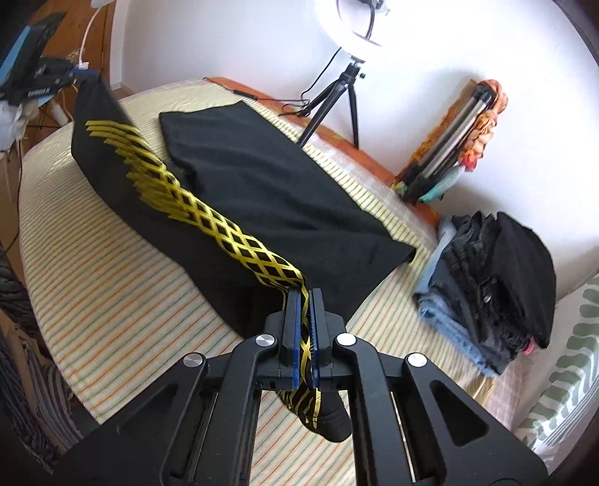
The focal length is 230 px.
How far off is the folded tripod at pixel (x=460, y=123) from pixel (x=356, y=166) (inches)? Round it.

Roughly 9 inches.

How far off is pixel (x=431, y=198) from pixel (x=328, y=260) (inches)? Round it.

Roughly 10 inches.

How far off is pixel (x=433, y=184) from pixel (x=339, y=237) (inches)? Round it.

Roughly 10 inches.

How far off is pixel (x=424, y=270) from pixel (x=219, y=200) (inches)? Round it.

Roughly 12 inches.

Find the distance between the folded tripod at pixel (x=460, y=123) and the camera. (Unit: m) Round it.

Roughly 0.31 metres.

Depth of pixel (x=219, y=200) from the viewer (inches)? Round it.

Roughly 10 inches.

